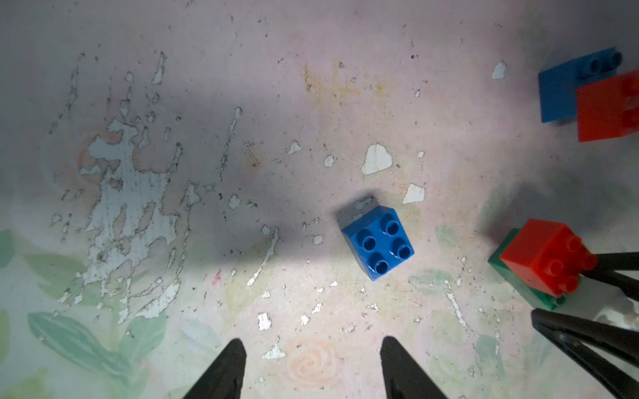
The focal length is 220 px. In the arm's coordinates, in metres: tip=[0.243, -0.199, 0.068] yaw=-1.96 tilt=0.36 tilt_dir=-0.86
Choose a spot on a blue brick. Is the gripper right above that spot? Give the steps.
Blue brick: pixel (378, 241)
Spot straight below the gripper: (298, 281)
Offset right in the image ≈ 0.045 m
Offset up in the image ≈ 0.029 m
Image right, in the arm's axes = (cos(yaw), sin(yaw)) = (cos(-1.96), sin(-1.96)) = (-0.379, -0.925)
Image up, in the arm's axes = (-sin(yaw), cos(yaw)) = (0.925, -0.379)
Move = offset right * image right + offset up * image up = 0.045 * (-0.379, -0.925) + 0.029 * (0.925, -0.379) = (0.010, -0.053) m
Goal = tip + move = (0.243, -0.199) + (0.010, -0.053) = (0.253, -0.252) m
Length of the move = sqrt(0.010^2 + (-0.053)^2) = 0.054 m
Lined up (within 0.02 m)? 0.054 >= 0.02, so no
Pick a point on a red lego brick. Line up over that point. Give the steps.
Red lego brick: pixel (546, 255)
Spot straight below the gripper: (298, 281)
Offset right in the image ≈ 0.134 m
Offset up in the image ≈ 0.025 m
Image right, in the arm's axes = (cos(yaw), sin(yaw)) = (cos(-1.96), sin(-1.96)) = (-0.379, -0.925)
Image up, in the arm's axes = (-sin(yaw), cos(yaw)) = (0.925, -0.379)
Move = offset right * image right + offset up * image up = 0.134 * (-0.379, -0.925) + 0.025 * (0.925, -0.379) = (-0.028, -0.133) m
Goal = tip + move = (0.243, -0.199) + (-0.028, -0.133) = (0.215, -0.332) m
Length of the move = sqrt((-0.028)^2 + (-0.133)^2) = 0.136 m
Lined up before moving (within 0.02 m)? 0.136 >= 0.02, so no
